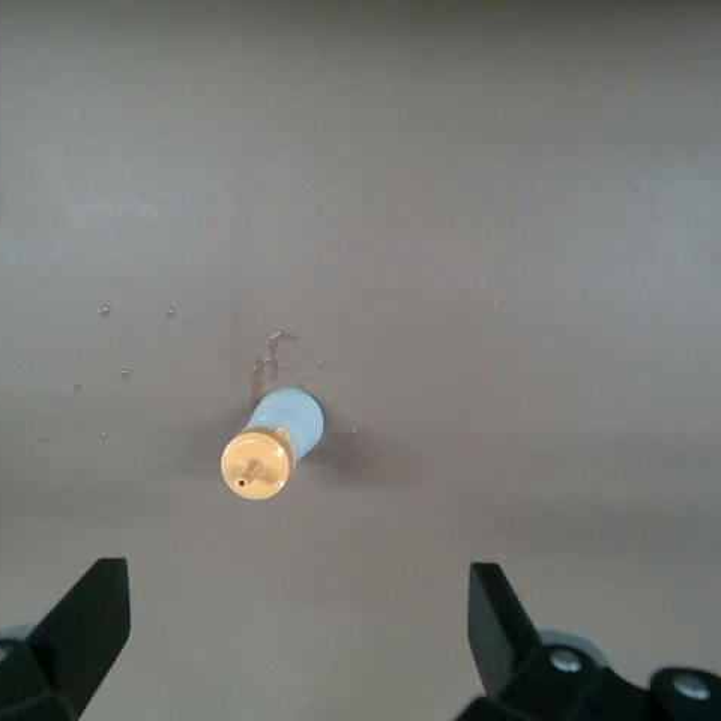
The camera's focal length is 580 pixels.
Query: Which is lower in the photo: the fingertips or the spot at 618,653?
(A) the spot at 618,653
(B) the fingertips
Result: A
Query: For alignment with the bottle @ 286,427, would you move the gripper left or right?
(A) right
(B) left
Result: B
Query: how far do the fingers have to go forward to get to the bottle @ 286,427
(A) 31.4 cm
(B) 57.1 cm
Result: A
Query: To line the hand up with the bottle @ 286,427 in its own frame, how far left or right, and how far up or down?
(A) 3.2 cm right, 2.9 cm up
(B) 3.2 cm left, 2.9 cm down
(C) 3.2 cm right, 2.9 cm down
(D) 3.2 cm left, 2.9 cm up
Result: B
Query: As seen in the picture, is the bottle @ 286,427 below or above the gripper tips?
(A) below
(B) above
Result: B
